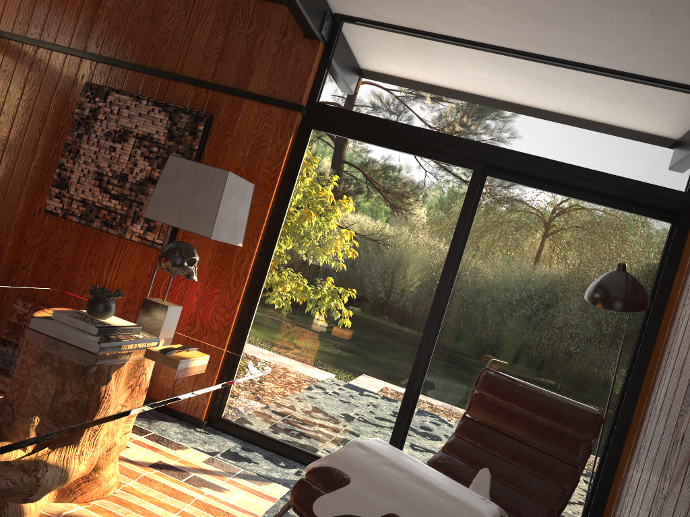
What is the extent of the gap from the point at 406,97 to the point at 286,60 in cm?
75

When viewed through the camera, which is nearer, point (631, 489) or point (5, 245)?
point (631, 489)

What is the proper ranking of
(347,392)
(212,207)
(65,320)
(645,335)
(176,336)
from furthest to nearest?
(347,392) > (645,335) > (176,336) > (212,207) > (65,320)

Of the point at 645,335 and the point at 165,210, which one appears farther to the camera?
the point at 645,335

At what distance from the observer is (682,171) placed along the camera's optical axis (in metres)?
3.09

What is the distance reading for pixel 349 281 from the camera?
135 inches

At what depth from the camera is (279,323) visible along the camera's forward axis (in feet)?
11.5

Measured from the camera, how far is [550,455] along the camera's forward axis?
253 centimetres

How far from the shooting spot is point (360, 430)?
335 cm

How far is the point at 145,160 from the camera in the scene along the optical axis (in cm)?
364

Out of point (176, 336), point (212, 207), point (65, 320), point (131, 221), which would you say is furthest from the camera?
point (131, 221)

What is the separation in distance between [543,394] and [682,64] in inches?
69.1

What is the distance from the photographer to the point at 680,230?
3.05 meters

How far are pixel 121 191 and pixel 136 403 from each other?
2.37m

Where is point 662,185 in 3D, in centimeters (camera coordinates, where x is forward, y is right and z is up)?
(311, 165, 38)

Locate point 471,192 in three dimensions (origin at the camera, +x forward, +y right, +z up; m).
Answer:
(3.32, 0.70, 0.37)

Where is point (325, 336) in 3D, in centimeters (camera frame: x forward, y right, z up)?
(344, -11, -45)

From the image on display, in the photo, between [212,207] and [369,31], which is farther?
[369,31]

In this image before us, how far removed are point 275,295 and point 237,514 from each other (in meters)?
1.33

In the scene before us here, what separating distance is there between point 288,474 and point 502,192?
1.93 metres

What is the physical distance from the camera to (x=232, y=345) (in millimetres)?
3541

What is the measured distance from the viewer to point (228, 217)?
2.42 metres

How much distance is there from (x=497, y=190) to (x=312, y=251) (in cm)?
110
